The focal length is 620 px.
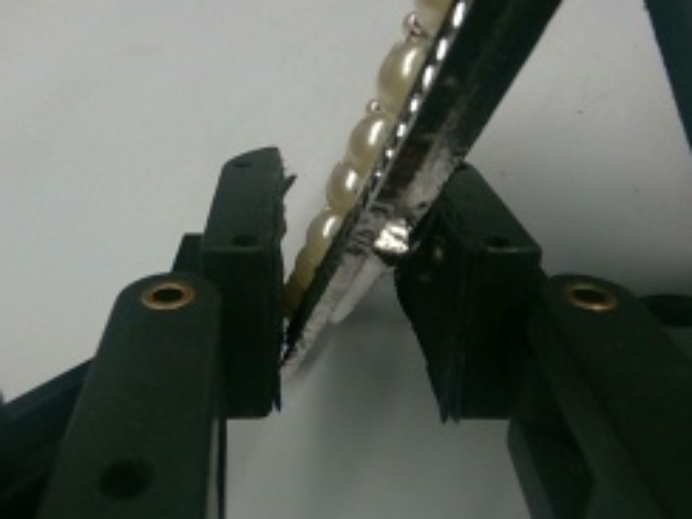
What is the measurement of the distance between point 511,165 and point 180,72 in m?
0.13

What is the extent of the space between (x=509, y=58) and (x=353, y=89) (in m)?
0.16

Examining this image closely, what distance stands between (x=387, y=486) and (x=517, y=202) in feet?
0.29

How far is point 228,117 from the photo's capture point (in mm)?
212

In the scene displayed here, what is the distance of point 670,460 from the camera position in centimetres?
5.6

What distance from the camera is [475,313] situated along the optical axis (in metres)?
0.08

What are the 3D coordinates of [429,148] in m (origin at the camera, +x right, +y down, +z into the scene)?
(0.010, -0.013, 0.073)

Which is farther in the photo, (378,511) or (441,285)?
(378,511)

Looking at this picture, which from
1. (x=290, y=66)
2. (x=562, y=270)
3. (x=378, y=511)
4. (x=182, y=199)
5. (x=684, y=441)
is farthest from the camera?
(x=290, y=66)

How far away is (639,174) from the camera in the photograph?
181 millimetres

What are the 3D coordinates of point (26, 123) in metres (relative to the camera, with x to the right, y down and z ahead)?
(-0.120, -0.051, 0.220)

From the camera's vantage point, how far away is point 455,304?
85 mm

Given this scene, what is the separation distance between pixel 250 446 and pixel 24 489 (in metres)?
0.09

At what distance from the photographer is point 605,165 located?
18.4 cm

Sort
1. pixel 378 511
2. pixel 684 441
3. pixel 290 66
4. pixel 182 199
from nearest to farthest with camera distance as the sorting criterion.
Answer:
pixel 684 441 < pixel 378 511 < pixel 182 199 < pixel 290 66

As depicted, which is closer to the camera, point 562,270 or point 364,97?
point 562,270

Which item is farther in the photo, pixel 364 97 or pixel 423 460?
pixel 364 97

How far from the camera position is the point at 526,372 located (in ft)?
0.27

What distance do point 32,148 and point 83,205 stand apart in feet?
0.13

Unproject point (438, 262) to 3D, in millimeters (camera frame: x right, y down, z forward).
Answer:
(13, 0, 90)

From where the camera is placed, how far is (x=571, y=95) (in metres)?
0.20

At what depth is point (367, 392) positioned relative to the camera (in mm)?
147
